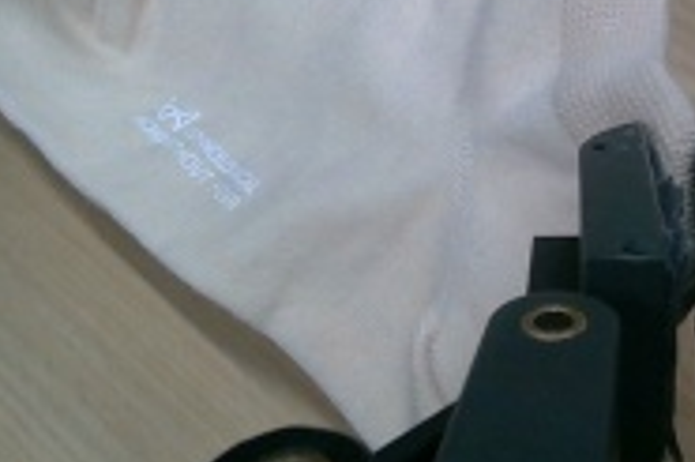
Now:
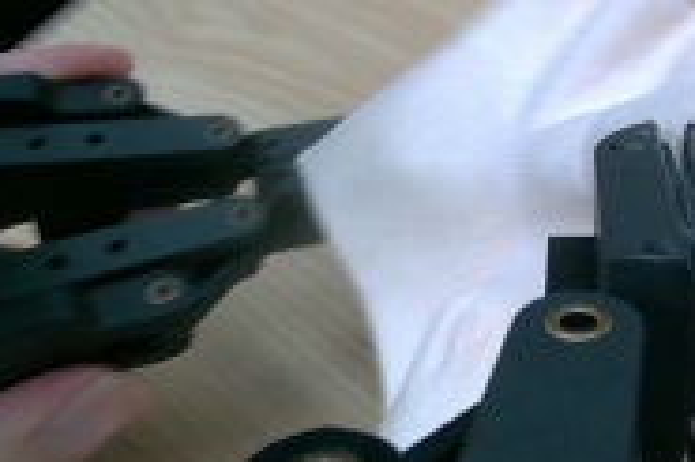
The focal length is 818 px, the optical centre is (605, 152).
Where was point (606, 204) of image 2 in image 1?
on the gripper
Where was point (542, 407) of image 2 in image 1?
on the gripper
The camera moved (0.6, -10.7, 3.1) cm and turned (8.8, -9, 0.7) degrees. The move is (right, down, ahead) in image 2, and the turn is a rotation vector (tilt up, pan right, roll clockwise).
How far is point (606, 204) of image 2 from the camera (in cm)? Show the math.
In image 1: it moves with the camera, so can't triangulate
Depth by eye ≈ 8.8 cm
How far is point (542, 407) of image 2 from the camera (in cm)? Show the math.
In image 1: it moves with the camera, so can't triangulate
Depth by eye ≈ 6.1 cm
